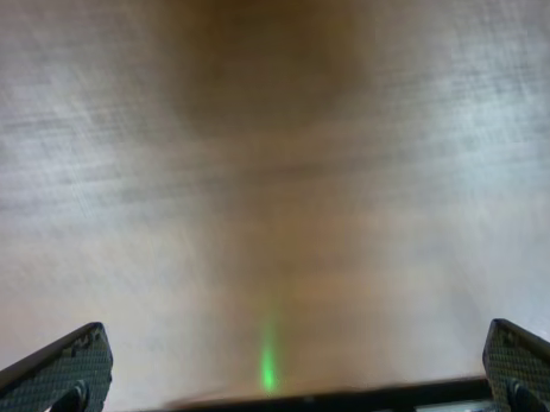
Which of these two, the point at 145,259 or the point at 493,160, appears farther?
the point at 145,259

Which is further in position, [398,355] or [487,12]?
[398,355]

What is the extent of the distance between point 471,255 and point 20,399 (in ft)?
0.527

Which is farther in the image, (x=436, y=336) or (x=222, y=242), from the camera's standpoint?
(x=436, y=336)

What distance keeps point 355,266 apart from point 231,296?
2.39 inches

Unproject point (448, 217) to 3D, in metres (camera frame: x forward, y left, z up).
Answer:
(0.139, -0.065, -0.004)

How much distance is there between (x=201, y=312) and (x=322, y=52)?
14.9 cm

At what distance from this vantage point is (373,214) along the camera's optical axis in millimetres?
135

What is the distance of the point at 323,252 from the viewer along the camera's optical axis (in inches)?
6.10

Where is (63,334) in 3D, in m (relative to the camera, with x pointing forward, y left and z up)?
(0.209, 0.110, -0.067)

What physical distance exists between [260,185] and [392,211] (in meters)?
0.049

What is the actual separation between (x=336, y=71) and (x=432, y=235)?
8.7 centimetres

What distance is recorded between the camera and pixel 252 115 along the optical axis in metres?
0.100

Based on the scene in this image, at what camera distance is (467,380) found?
351 mm

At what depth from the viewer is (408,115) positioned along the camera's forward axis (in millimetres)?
101

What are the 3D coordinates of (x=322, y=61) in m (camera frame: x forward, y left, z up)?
(0.088, -0.011, 0.033)

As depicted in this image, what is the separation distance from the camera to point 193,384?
302 millimetres

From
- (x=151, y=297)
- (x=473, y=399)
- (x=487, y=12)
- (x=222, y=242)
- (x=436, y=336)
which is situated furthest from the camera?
(x=473, y=399)

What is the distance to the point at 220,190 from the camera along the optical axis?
0.123 m

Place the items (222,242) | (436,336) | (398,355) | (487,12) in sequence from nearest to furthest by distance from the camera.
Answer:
(487,12) → (222,242) → (436,336) → (398,355)

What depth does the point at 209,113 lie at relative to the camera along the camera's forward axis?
0.099 m

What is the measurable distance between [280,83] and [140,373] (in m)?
0.251

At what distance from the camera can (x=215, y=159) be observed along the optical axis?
11.2 cm
